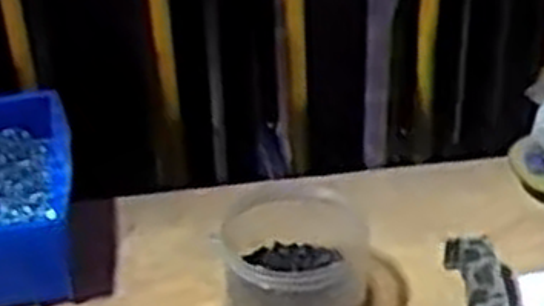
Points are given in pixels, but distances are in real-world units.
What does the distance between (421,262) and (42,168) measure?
0.334 meters

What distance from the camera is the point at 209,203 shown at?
1060mm

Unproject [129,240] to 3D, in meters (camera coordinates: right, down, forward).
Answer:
(-0.125, 0.077, 1.045)

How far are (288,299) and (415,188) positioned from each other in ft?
0.739

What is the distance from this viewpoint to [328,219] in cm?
100.8

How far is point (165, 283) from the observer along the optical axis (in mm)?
989

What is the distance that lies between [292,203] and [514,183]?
0.222 m

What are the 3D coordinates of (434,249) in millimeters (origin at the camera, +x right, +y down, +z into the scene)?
(138, 83, 1029)

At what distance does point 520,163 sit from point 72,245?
407 millimetres

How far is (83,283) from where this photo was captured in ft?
3.180

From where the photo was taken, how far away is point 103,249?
1.004 m

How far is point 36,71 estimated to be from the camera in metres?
1.452

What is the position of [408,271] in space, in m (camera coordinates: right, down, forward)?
(0.115, 0.100, 1.021)

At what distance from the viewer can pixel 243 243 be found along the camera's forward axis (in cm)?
101.9

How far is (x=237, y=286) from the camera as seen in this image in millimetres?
946

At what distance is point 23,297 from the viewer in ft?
3.185

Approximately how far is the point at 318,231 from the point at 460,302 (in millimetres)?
135

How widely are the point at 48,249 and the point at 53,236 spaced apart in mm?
12
